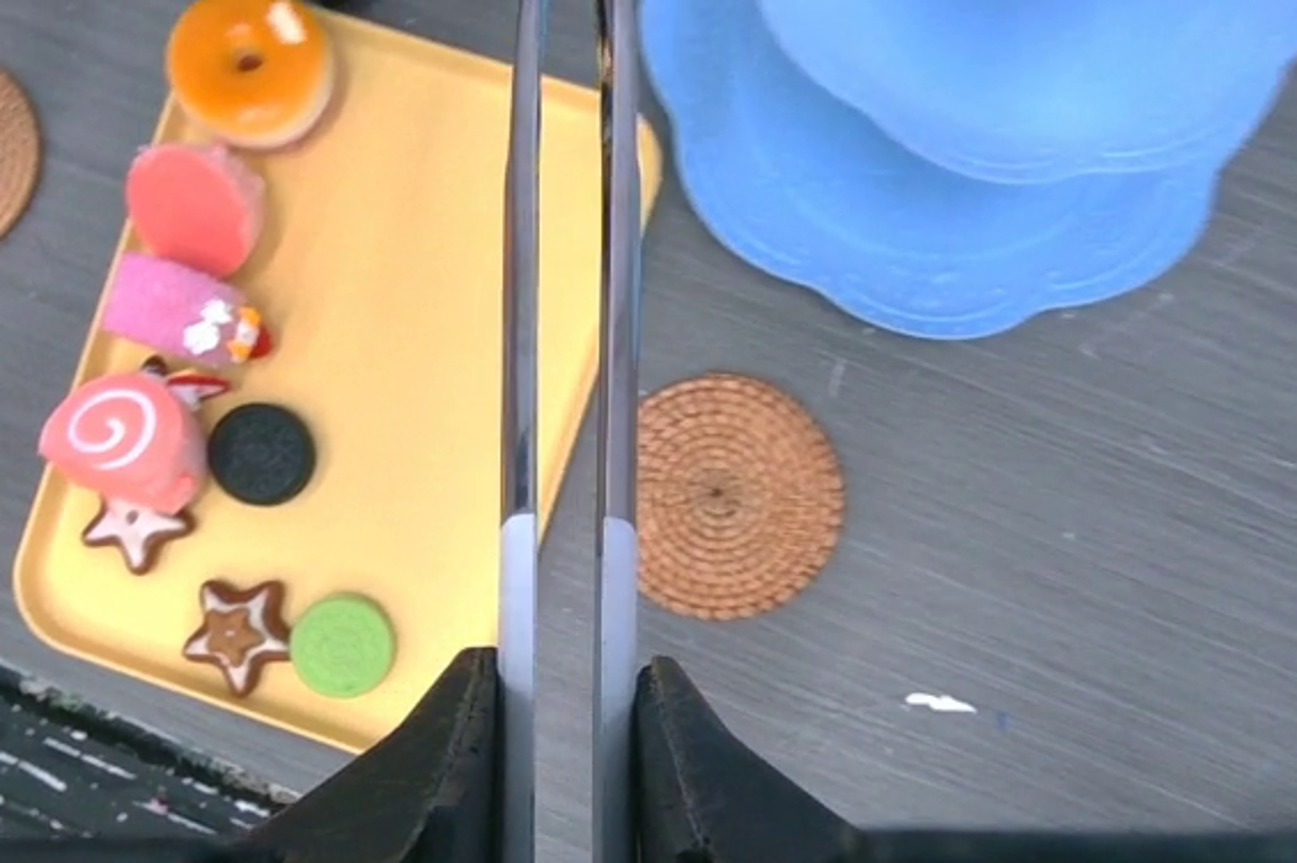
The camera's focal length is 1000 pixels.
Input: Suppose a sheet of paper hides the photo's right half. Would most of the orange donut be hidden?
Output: no
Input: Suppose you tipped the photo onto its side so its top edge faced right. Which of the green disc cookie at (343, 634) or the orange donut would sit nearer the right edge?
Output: the orange donut
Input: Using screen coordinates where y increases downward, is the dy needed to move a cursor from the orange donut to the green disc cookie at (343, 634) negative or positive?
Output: positive
